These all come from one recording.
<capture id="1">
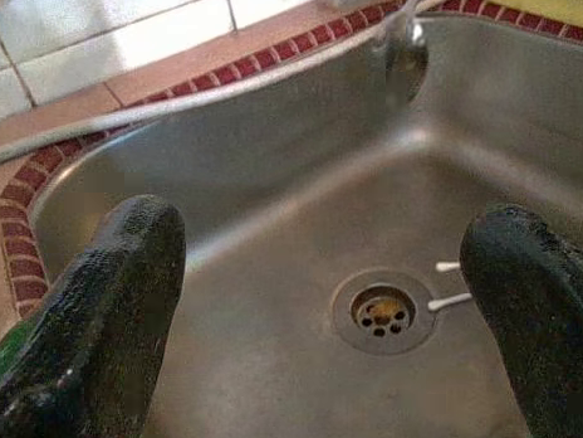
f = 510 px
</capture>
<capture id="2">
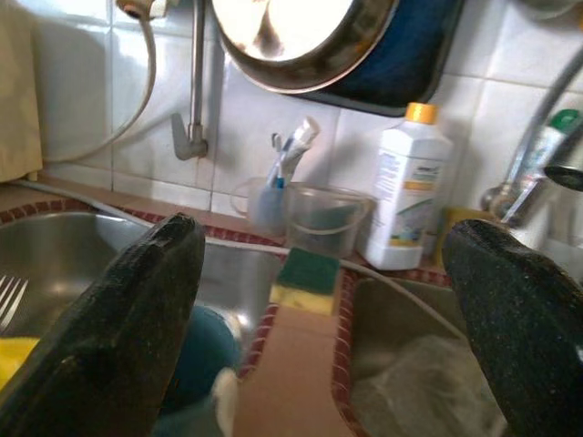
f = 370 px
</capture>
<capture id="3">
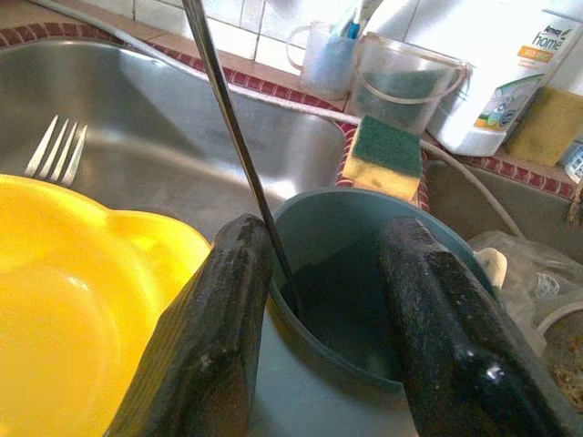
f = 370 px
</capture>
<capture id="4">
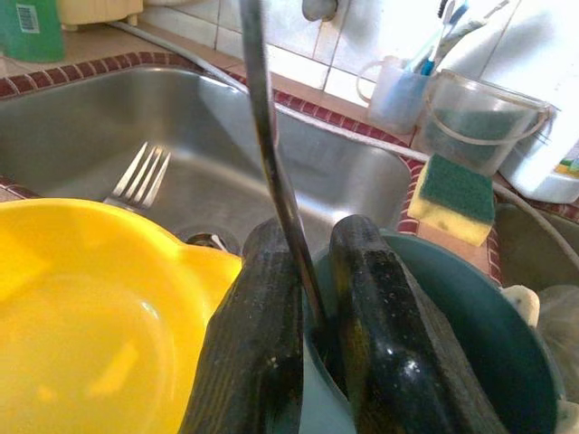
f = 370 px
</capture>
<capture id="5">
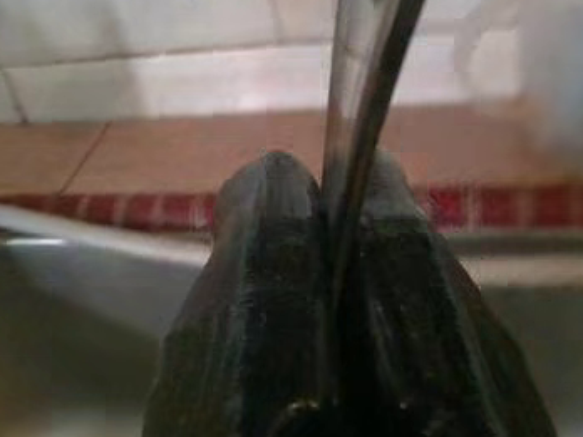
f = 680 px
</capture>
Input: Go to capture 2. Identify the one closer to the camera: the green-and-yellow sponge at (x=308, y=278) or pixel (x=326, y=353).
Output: Pixel (x=326, y=353), I think.
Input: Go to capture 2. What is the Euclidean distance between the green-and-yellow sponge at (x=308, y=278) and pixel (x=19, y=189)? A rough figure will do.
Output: I get 517 millimetres.
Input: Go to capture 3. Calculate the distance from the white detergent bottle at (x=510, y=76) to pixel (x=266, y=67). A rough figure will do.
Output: Close to 311 millimetres.
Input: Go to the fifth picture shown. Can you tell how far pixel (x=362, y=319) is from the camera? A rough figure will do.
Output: The camera is 68 millimetres from pixel (x=362, y=319).
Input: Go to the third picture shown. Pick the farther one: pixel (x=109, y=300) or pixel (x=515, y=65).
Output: Pixel (x=515, y=65) is more distant.
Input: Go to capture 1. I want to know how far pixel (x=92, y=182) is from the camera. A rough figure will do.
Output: Roughly 360 millimetres from the viewpoint.
